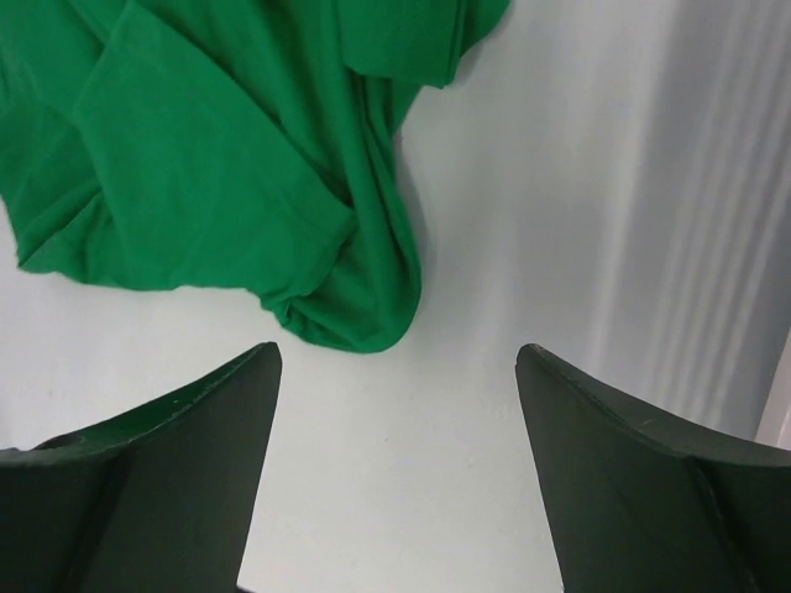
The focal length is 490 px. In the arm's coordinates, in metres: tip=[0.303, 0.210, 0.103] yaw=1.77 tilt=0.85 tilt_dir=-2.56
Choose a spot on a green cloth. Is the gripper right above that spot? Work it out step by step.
Green cloth: at (190, 142)
Spot straight below the gripper: (472, 315)
Gap right in the picture: about -0.144 m
Gap up in the picture: about 0.088 m
Picture right, in the arm's axes = (cos(yaw), sin(yaw)) = (cos(1.77), sin(1.77)) = (-0.198, 0.980)
Picture up, in the arm's axes = (-sin(yaw), cos(yaw)) = (-0.980, -0.198)
Move = gap right * picture right + gap up * picture up = -0.144 * (-0.198, 0.980) + 0.088 * (-0.980, -0.198) = (-0.058, -0.159) m
Goal = tip + move = (0.303, 0.210) + (-0.058, -0.159) = (0.245, 0.051) m
Length of the move = sqrt((-0.058)^2 + (-0.159)^2) = 0.169 m
Lined up (within 0.02 m)? 0.169 >= 0.02, so no
